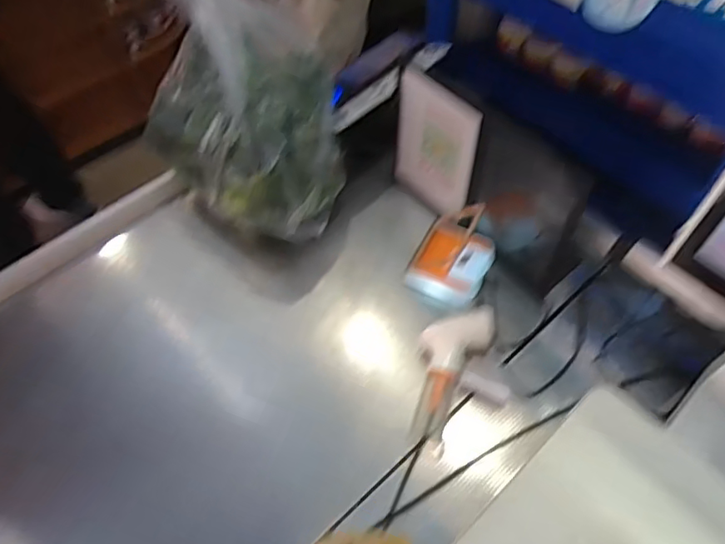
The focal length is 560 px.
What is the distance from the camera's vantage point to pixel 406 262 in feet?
2.47

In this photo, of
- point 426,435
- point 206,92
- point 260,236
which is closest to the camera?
point 426,435

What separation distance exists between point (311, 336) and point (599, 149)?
1.922ft

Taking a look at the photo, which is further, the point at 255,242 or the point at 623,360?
the point at 255,242

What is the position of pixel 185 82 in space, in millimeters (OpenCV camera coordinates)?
(-239, -257, 764)

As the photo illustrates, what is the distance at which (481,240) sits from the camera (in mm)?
736

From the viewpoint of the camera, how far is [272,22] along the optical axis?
67.7 cm

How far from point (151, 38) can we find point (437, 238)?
1.59m

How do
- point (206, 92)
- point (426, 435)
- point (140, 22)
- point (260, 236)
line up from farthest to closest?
point (140, 22) > point (260, 236) > point (206, 92) > point (426, 435)

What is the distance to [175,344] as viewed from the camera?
2.591 feet

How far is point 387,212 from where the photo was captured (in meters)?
0.81

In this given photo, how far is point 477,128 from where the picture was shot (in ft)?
2.13

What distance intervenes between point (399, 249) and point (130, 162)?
1239 millimetres

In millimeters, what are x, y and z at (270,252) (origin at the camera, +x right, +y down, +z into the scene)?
(-129, -28, 804)

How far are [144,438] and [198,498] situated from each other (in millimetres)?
120

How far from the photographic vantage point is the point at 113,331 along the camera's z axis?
0.82 m

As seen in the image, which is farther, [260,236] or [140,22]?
[140,22]

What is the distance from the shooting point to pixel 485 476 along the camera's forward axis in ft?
2.07

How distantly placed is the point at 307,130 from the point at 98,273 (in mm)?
396

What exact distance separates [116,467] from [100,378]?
0.13 metres

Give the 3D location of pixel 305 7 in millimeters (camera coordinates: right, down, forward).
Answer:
(-109, -508, 1062)

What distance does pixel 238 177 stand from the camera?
69.9 centimetres
